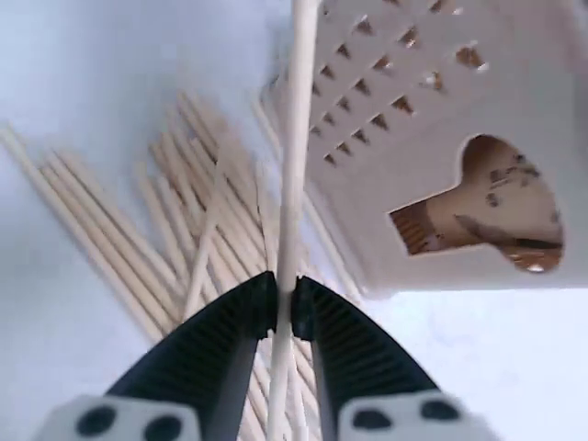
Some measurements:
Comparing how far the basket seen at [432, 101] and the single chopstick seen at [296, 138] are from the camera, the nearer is the single chopstick.
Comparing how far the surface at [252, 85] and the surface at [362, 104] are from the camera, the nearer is the surface at [362, 104].
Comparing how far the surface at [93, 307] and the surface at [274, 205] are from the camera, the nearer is the surface at [93, 307].
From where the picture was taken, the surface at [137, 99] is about 8.3 inches away.
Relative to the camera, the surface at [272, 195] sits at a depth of 8.9 inches.
